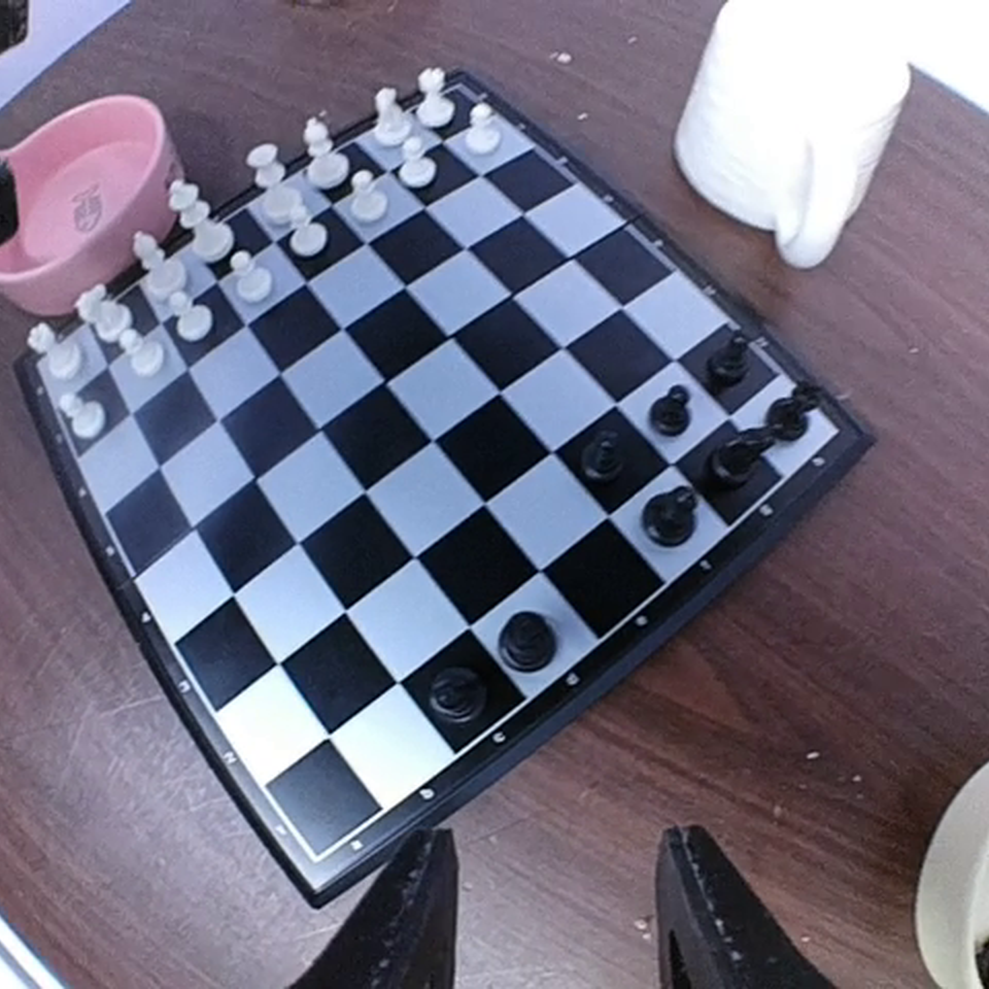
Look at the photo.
Taking depth into account, what's the distance between the board at column 322, row 505 and the black pawn at column 528, row 643? Use cm.
=> 9.1cm
Does the black pawn at column 528, row 643 have a width larger than 3cm? (yes/no)
=> no
The pink bowl at column 93, row 174 or the board at column 322, row 505: which one is nearer the camera?
=> the board
The black pawn at column 528, row 643 is how far from the camera? Use cm.
=> 23.0cm
